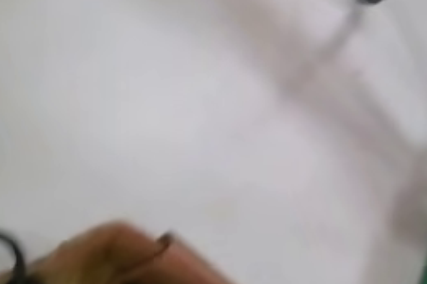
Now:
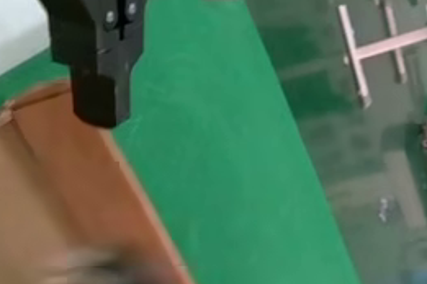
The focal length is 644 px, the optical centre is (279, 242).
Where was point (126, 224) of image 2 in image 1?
out of view
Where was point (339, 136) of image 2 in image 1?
out of view
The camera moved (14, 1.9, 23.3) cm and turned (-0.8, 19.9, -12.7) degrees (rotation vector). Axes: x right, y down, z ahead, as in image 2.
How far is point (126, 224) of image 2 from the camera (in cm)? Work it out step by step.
Match in image 1: out of view, so can't triangulate
Depth ≈ 36.1 cm
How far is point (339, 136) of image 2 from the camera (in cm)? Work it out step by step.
Match in image 1: out of view, so can't triangulate
Depth ≈ 325.9 cm
